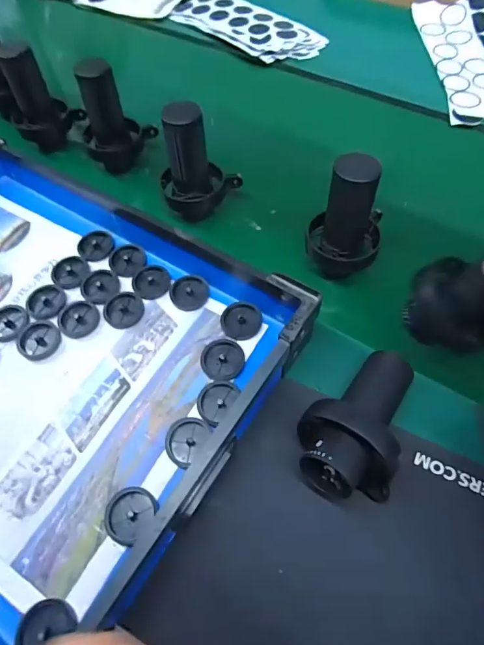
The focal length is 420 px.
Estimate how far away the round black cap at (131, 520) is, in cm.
43.7
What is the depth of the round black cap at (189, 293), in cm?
57.4
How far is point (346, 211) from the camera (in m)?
0.504
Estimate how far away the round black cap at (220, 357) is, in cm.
51.9
